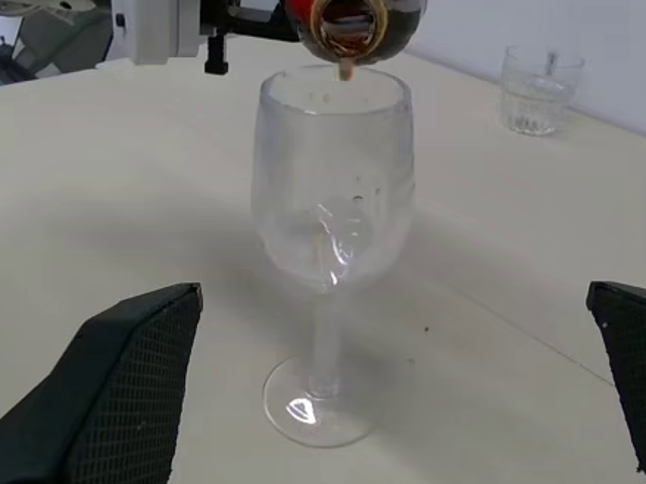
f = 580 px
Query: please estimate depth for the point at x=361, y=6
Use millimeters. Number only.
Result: 234
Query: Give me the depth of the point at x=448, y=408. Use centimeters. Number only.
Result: 32.9
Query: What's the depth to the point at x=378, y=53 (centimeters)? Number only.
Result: 24.6
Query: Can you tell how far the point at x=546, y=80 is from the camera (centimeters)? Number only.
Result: 61.2
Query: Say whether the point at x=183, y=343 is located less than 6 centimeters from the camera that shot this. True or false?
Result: False.
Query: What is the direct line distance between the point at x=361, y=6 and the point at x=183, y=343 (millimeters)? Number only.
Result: 183
